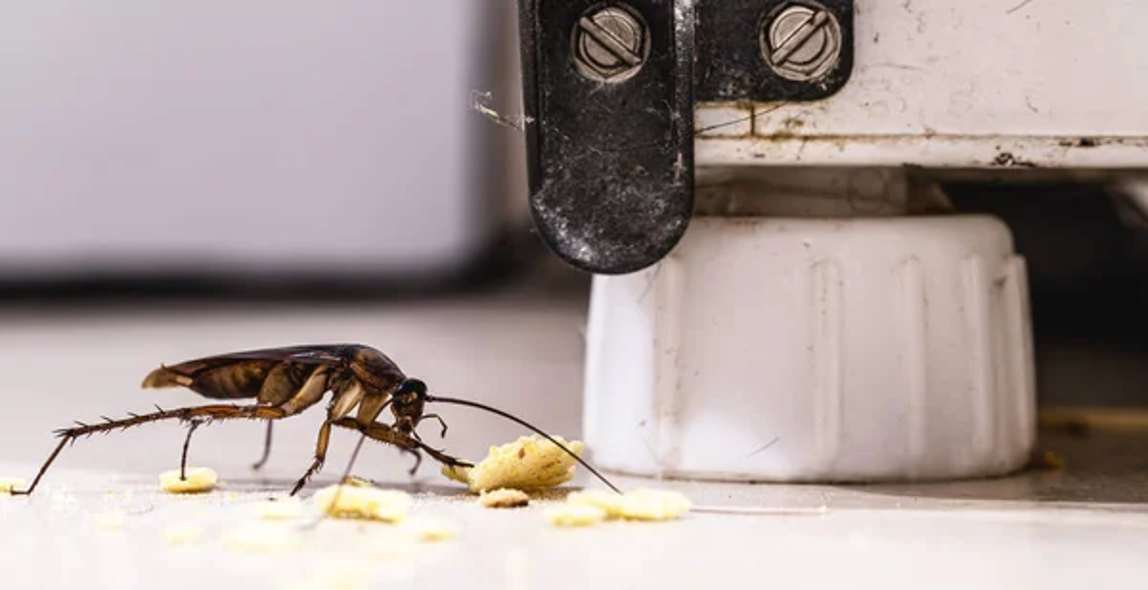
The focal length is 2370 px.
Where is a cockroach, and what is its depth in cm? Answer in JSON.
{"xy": [299, 391], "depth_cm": 27.2}
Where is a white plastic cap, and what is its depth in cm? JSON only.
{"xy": [817, 355], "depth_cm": 26.3}
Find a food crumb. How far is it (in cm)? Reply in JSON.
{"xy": [521, 466], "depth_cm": 26.1}
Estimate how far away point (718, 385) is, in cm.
26.3
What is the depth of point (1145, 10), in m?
0.247
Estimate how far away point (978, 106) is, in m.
0.249
